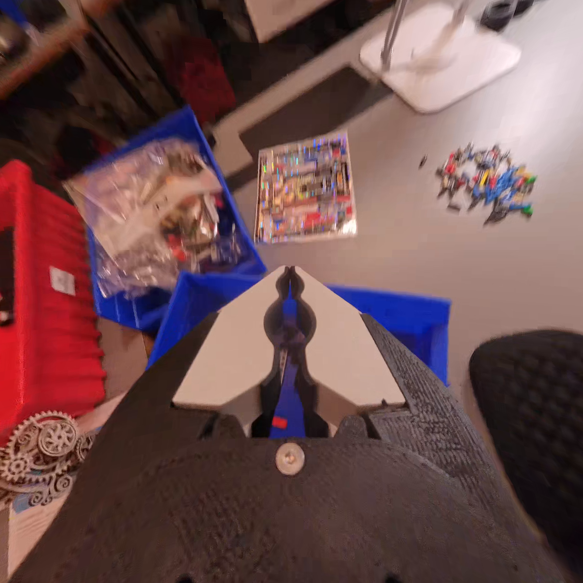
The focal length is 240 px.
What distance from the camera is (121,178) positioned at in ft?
1.197

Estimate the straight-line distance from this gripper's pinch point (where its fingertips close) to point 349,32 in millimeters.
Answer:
2114

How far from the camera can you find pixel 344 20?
1.508 m

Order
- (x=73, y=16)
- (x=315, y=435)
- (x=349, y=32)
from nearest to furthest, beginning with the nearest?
(x=315, y=435), (x=73, y=16), (x=349, y=32)

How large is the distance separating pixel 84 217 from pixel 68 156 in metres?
1.667

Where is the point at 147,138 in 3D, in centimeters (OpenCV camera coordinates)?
(-23.7, -25.1, 40.2)

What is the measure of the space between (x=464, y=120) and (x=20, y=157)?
2.730m

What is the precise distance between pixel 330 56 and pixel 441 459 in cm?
67.6

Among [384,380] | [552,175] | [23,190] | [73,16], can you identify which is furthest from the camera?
[73,16]

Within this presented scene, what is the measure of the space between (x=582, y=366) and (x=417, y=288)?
160mm

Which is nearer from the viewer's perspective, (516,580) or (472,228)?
(516,580)

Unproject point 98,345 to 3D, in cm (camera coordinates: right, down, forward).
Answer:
(-28.6, 8.0, 36.2)

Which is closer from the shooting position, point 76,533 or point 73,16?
point 76,533

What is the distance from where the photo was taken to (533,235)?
0.296 m

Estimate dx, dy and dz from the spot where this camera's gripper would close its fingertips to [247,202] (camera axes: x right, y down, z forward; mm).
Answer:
(-78, -143, 278)

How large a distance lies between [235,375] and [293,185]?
1.315 ft

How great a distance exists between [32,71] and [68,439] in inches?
62.56

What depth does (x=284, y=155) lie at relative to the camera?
0.443 metres

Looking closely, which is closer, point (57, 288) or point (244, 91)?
point (57, 288)

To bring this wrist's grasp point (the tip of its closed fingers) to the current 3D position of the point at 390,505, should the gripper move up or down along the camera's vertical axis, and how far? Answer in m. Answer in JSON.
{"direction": "down", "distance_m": 0.053}

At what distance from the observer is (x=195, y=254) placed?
32.5 cm

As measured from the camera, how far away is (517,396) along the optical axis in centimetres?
23.8

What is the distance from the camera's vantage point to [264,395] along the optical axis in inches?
2.91

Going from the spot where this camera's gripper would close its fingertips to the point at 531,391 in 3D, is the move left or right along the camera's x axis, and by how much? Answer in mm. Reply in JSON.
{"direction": "right", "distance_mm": 233}

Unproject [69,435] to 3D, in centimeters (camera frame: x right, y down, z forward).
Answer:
(-21.6, 14.0, 23.9)

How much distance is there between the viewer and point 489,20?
396 millimetres

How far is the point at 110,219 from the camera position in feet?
1.138
